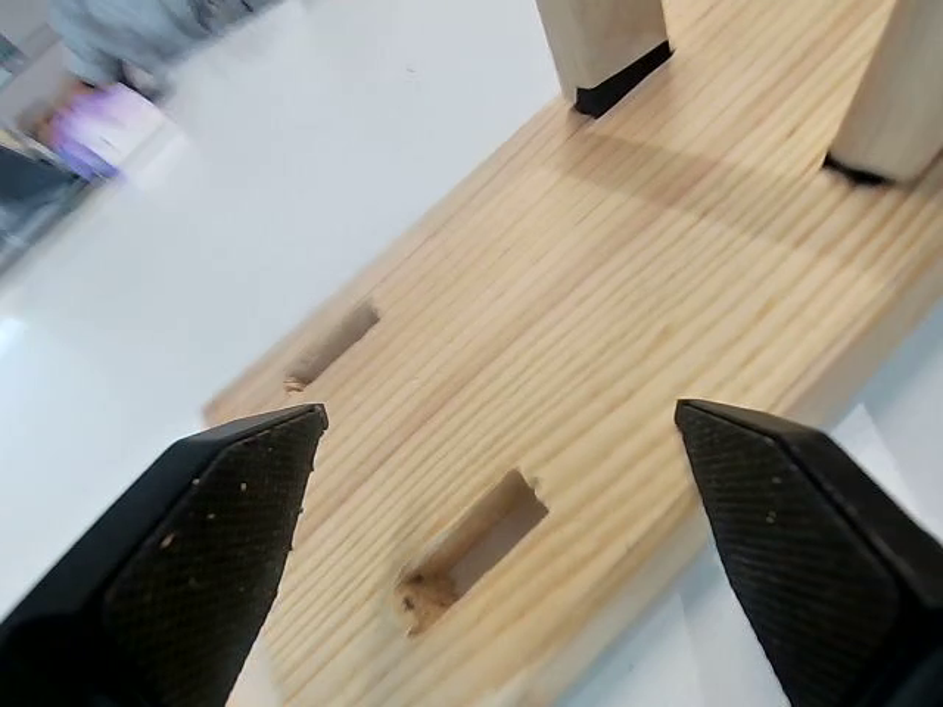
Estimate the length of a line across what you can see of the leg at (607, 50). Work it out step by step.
Real size ~ 3.9 cm
Endpoints: (554, 61), (666, 40)
Size in pixels = sqrt((666 - 554)**2 + (61 - 40)**2) = 114 px
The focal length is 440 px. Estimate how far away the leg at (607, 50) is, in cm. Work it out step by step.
Distance from the camera = focal length * real size / size in pixels = 440 * 3.9 / 114 = 15.1 cm
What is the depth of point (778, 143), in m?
0.12
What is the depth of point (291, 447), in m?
0.09
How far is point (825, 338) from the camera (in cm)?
9.3
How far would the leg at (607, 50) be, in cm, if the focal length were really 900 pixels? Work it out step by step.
Distance from the camera = focal length * real size / size in pixels = 900 * 3.9 / 114 = 30.8 cm
